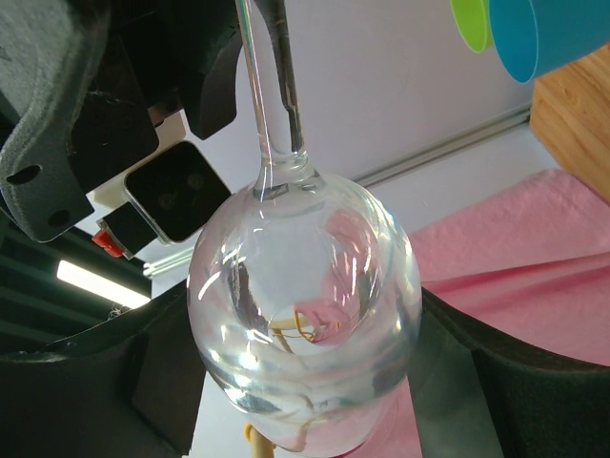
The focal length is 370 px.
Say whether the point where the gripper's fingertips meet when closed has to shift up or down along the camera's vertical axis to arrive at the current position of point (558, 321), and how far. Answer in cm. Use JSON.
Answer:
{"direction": "down", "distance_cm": 6.8}

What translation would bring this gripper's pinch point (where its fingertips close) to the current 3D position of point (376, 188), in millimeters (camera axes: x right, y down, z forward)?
(147, -116, 679)

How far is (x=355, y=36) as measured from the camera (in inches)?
22.36

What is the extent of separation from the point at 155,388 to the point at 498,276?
346 mm

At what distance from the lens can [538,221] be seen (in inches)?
12.32

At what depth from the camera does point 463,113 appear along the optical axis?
73.1 cm

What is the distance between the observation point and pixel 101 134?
0.439 ft

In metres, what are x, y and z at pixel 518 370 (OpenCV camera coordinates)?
(0.035, 0.023, 0.061)

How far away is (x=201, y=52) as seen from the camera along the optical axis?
0.120m

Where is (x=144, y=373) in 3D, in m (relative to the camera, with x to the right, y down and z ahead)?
(-0.036, 0.031, 0.080)

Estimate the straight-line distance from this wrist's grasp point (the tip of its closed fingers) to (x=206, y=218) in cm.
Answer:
7.3

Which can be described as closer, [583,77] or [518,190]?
[518,190]

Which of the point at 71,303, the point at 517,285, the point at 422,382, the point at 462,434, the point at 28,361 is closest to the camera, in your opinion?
the point at 28,361

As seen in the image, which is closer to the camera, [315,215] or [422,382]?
[315,215]

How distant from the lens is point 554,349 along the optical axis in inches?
15.08

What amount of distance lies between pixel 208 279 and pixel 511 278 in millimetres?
342

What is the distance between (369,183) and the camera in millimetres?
822

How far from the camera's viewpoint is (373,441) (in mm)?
461

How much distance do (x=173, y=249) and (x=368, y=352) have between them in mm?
901

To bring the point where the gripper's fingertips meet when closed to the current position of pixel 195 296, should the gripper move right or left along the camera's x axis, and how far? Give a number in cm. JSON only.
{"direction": "left", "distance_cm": 2.9}

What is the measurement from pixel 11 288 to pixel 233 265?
1692 millimetres

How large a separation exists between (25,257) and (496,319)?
1709mm

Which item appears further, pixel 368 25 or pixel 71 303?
pixel 71 303

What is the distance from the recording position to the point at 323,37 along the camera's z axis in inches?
22.08

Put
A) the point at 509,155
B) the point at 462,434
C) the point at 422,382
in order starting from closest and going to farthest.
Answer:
the point at 462,434, the point at 422,382, the point at 509,155

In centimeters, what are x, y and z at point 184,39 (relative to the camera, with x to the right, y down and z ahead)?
(-4.2, -6.3, 12.1)

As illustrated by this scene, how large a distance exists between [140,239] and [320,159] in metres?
0.616
